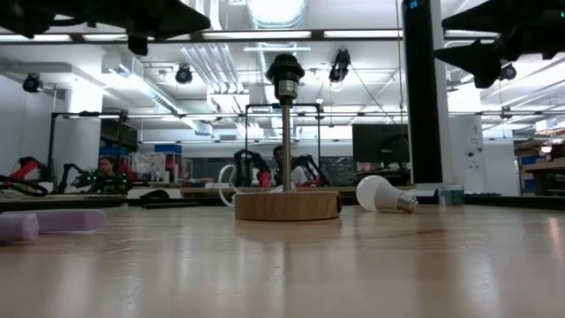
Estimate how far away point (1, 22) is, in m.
0.331
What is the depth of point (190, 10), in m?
0.383
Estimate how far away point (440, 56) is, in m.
0.447
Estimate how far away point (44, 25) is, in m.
0.363
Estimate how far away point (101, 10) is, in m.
0.329
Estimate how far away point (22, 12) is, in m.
0.305
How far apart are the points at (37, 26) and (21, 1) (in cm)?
5.5
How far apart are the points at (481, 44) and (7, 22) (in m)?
0.637
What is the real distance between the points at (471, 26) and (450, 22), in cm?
2.7
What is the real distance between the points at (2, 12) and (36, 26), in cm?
3.2
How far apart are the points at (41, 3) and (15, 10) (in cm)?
2.7
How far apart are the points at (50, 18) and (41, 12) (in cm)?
1.9
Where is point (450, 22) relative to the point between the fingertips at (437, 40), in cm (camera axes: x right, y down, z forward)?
-0.2, -0.9, -3.6
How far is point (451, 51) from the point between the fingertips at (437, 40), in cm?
4.1
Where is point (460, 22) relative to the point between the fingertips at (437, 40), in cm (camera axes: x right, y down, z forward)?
0.7, -0.6, -4.3
